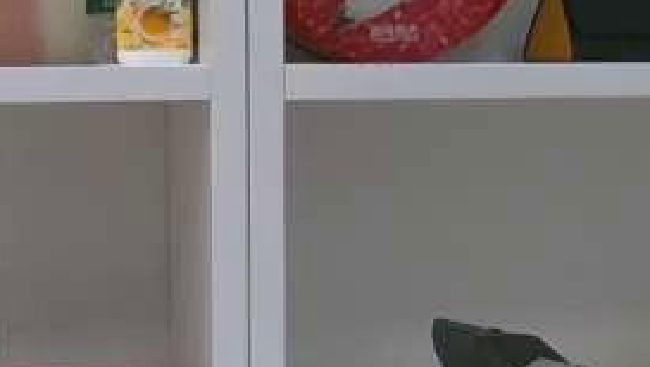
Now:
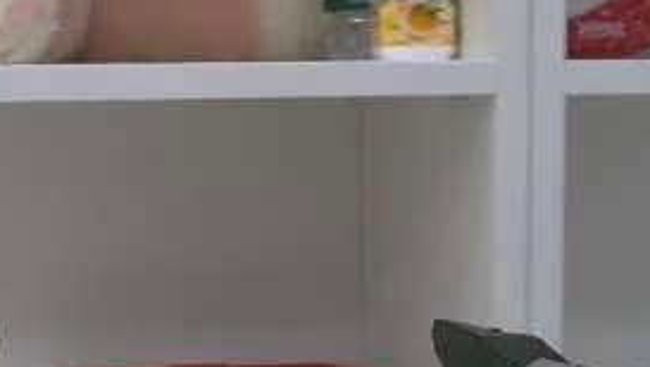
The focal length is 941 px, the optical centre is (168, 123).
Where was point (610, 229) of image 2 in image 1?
[427, 236]
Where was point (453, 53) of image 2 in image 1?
[190, 57]
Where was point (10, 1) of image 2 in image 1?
out of view
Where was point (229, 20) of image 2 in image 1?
[9, 23]
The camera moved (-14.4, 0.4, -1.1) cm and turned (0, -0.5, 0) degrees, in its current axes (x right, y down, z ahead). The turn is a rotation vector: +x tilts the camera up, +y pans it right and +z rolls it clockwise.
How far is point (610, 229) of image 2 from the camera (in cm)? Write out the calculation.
In image 1: (427, 236)
Lens distortion: small
Without the rotation = (427, 236) rotated by (0, 0.5, 0) degrees = (436, 236)
Disparity in x = 436 − 610 = -174 px
Pixels from centre = 436 − 168 = 268 px
Depth = (focal length × move right − pixels from centre × move ahead) / disparity = (941 × (-14.4) − 268 × (-1.1)) / (-174) = (-13550.4 − (-294.8)) / (-174) = -13255.6 / (-174) = 76.2 cm
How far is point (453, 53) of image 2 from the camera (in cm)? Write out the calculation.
In image 1: (190, 57)
Lens distortion: small
Without the rotation = (190, 57) rotated by (0, 0.5, 0) degrees = (198, 57)
Disparity in x = 198 − 453 = -255 px
Pixels from centre = 198 − 168 = 30 px
Depth = (focal length × move right − pixels from centre × move ahead) / disparity = (941 × (-14.4) − 30 × (-1.1)) / (-255) = (-13550.4 − (-33)) / (-255) = -13517.4 / (-255) = 53.0 cm
